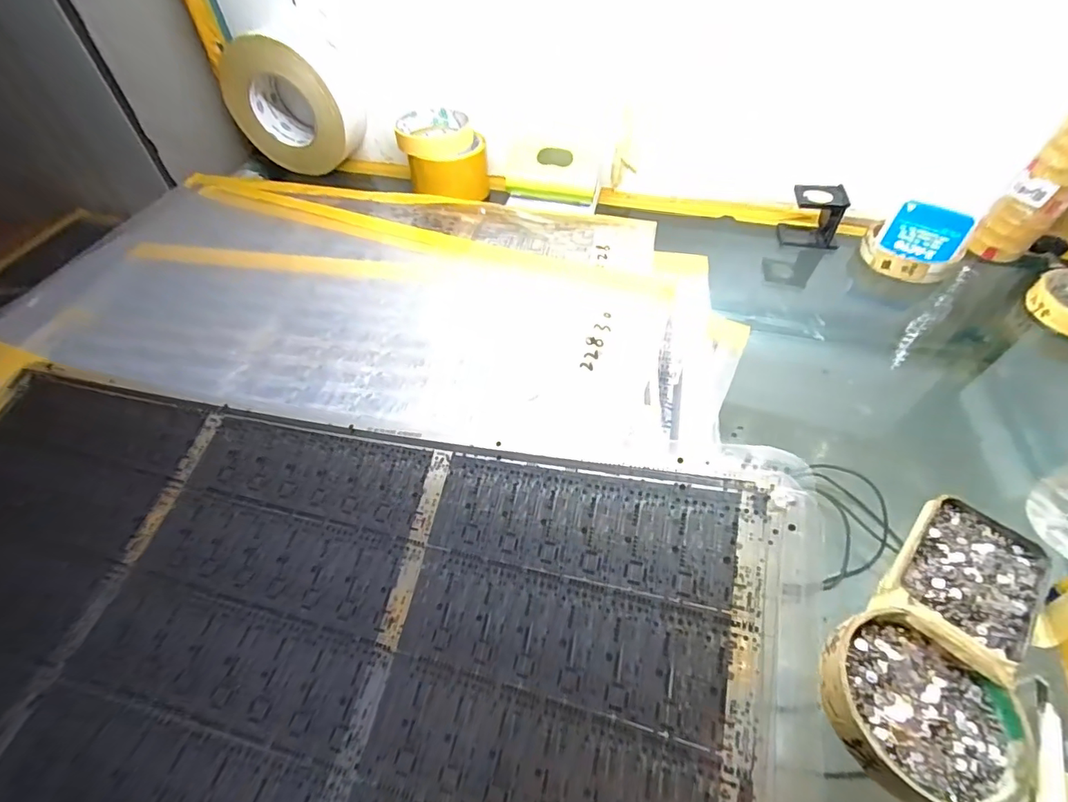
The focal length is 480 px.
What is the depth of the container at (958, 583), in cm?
26.9
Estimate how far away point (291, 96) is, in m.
0.525
